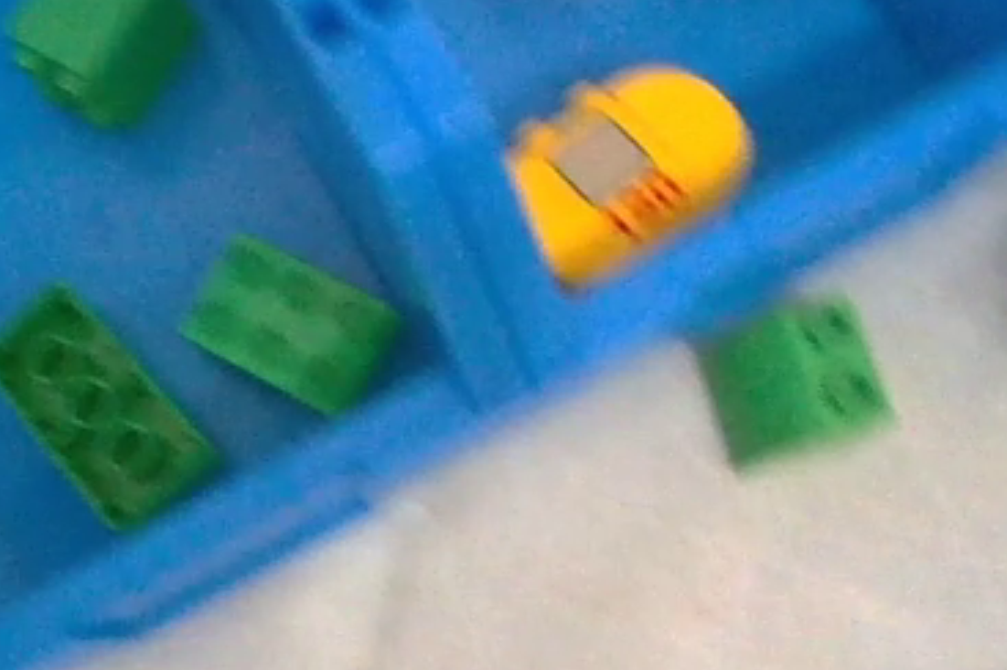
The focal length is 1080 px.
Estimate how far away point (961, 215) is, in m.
0.277
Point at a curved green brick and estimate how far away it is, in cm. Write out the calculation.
Pixel: (791, 380)
Opposite edges: (716, 406), (867, 355)
Apparent size = √((867 - 716)² + (406 - 355)²) = 159 px
Physical size ≈ 3.8 cm
Depth = focal length · physical size / apparent size = 1080 · 3.8 / 159 = 25.8 cm
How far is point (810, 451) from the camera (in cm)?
27.0
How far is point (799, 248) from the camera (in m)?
0.240
